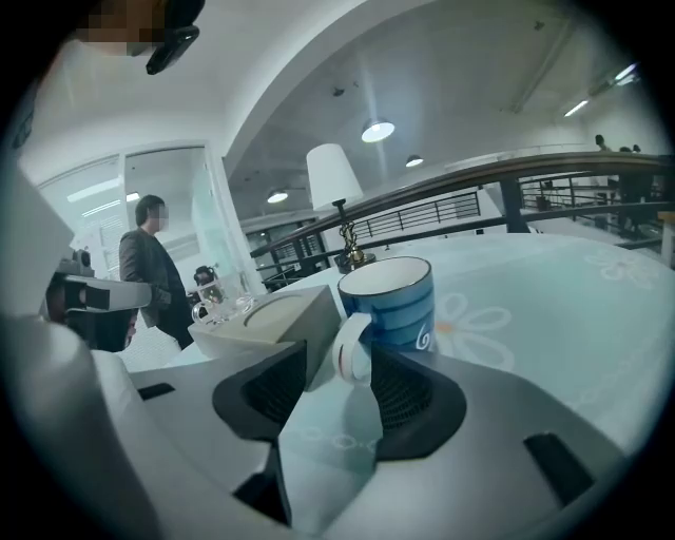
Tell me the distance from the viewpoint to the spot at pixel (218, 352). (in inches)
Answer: Roughly 7.1 inches from the viewpoint.
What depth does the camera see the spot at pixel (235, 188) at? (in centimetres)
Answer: Depth: 360.3 centimetres.
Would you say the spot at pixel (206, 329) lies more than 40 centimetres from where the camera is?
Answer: no
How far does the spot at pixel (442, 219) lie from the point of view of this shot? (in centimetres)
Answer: The depth is 448.2 centimetres.
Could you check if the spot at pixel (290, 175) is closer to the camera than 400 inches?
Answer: yes
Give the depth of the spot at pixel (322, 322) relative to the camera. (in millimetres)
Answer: The depth is 186 millimetres.
